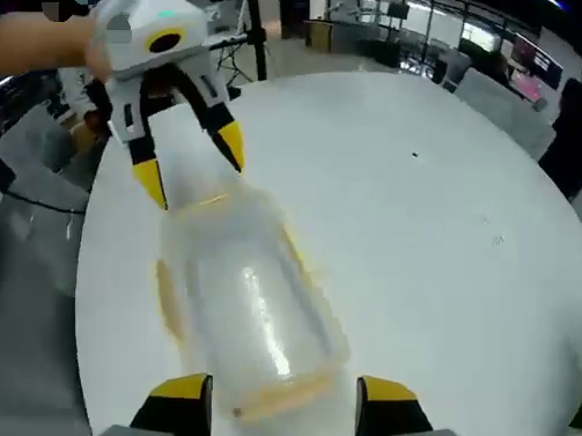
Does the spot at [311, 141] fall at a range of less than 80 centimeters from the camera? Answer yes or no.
yes
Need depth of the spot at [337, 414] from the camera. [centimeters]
about 15.8 centimeters
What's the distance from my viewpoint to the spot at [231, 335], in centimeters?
about 20.9 centimeters
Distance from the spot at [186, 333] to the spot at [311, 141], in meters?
about 0.356 meters
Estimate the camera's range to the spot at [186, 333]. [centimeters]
about 20.9 centimeters
